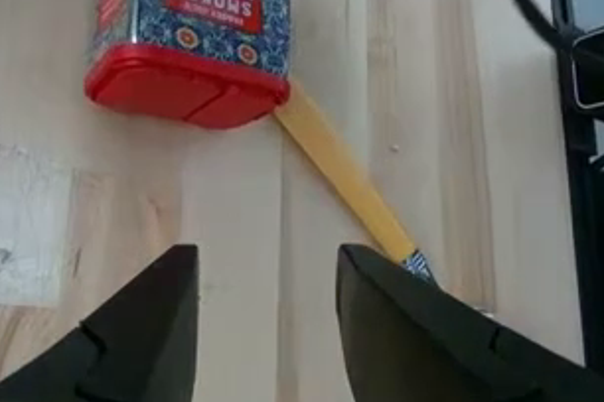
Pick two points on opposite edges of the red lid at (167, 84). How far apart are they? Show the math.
Actual size ≈ 6.4 cm
Opposite edges: (92, 69), (277, 106)
Size in pixels = √((277 - 92)² + (106 - 69)²) = 189 px
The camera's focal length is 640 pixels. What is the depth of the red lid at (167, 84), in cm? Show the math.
Distance = focal length × actual size / size in pixels = 640 × 6.4 / 189 = 21.7 cm
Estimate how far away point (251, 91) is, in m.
0.218
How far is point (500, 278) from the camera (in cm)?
31.1
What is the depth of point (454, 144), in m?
0.317
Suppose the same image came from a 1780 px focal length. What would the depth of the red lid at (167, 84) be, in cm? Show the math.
Distance = focal length × actual size / size in pixels = 1780 × 6.4 / 189 = 60.3 cm
